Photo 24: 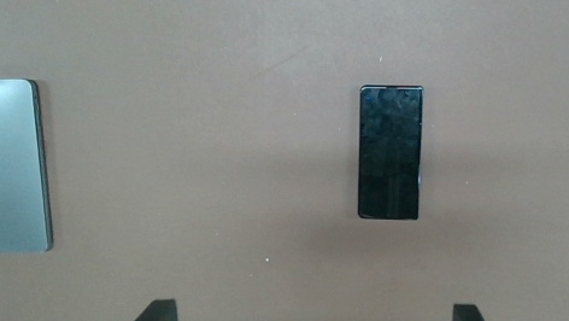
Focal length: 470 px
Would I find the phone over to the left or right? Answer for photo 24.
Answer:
right
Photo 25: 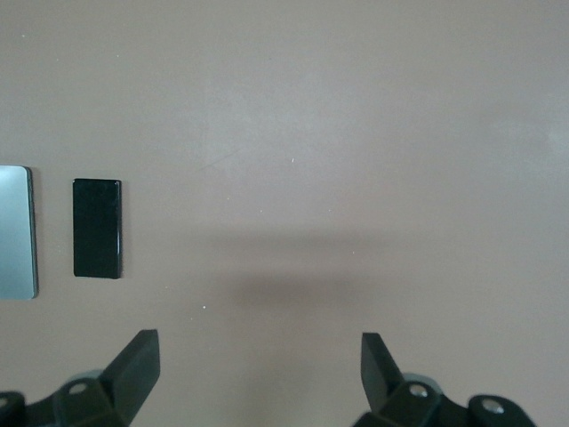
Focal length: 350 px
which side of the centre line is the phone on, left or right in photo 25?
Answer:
left
